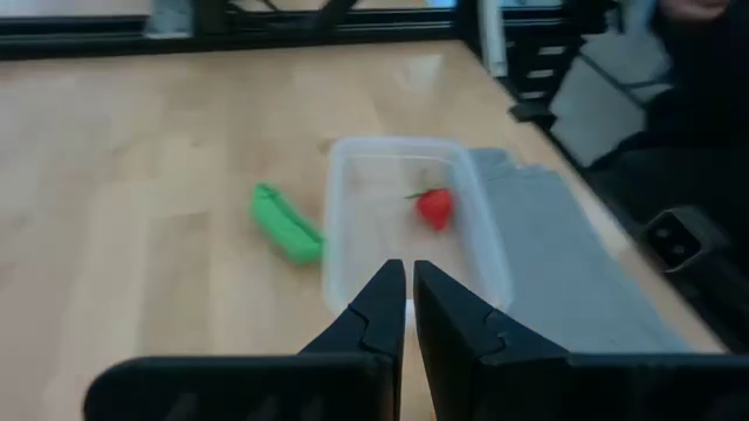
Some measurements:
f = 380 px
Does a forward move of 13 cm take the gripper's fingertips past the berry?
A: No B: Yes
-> A
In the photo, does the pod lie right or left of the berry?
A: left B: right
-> A
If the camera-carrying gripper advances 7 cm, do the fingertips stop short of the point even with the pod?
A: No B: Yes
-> B
